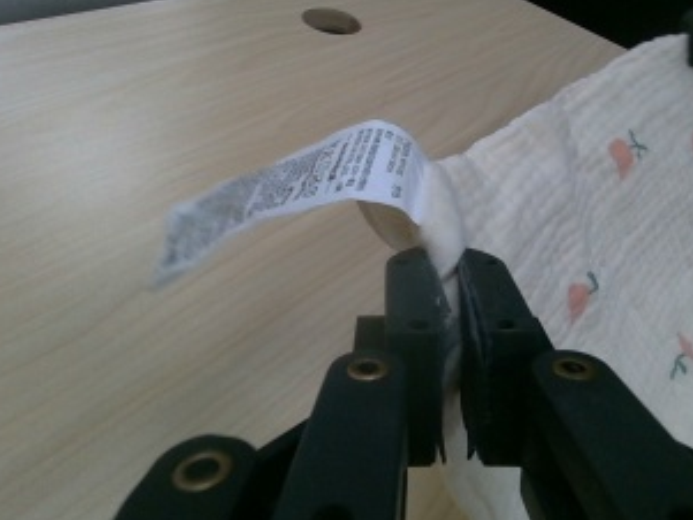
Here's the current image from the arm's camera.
distance from camera to the point at x=611, y=470 = 2.0 in.
the point at x=56, y=408 distance to camera = 7.1 in.
the point at x=514, y=300 z distance from camera = 3.3 in.
camera-nearest of the point at x=516, y=51 and the point at x=618, y=348 = The point at x=618, y=348.
